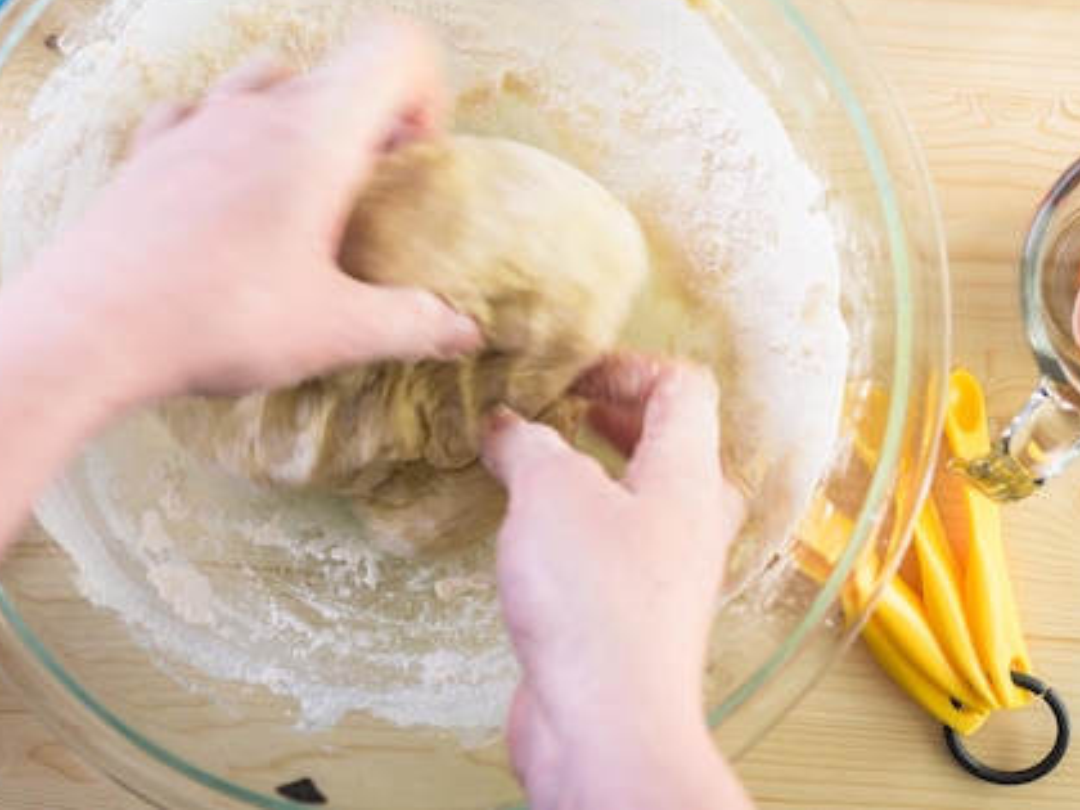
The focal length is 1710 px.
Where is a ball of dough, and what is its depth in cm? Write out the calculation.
Position in the image: (438, 410)
Opposite edges: (315, 487), (587, 178)
Size in the image = √((587 − 315)² + (487 − 178)²) = 412 px
Real size ≈ 11.1 cm
Distance from the camera = focal length × real size ÷ size in the image = 1710 × 11.1 ÷ 412 = 46.1 cm
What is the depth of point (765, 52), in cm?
48.7
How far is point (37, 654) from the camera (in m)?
0.45
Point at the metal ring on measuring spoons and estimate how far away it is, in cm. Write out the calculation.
Position in the image: (1037, 765)
Opposite edges: (970, 772), (1065, 708)
Size in the image = √((1065 − 970)² + (772 − 708)²) = 115 px
Real size ≈ 3.5 cm
Distance from the camera = focal length × real size ÷ size in the image = 1710 × 3.5 ÷ 115 = 52.0 cm
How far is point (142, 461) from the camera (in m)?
0.49
